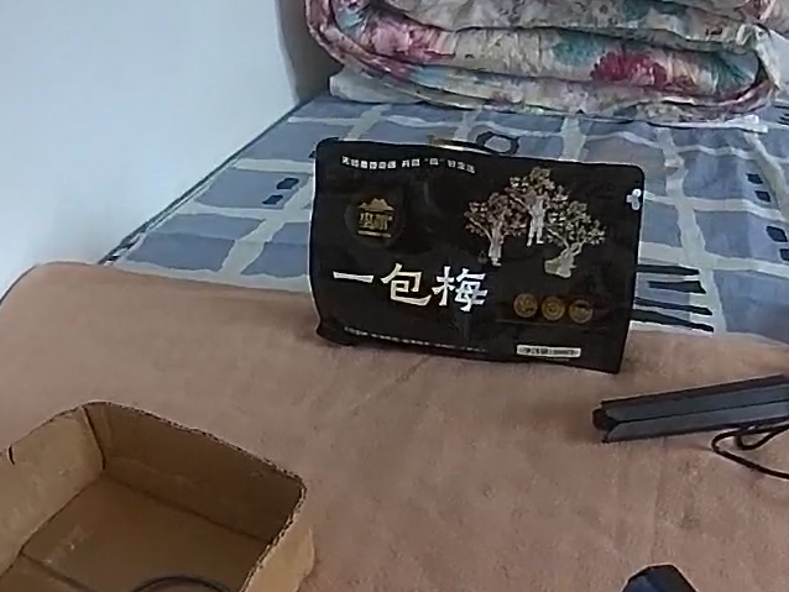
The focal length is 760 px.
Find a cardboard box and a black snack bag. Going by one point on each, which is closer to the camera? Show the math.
Cardboard box: at (106, 497), depth ~ 46.0 cm
Black snack bag: at (458, 252), depth ~ 52.9 cm
Compare the depths: 46.0 < 52.9
Closer: cardboard box
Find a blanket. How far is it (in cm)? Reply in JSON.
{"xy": [581, 6], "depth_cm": 97.0}
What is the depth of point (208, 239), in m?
0.803
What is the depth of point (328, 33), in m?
1.094
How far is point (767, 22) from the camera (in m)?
0.873
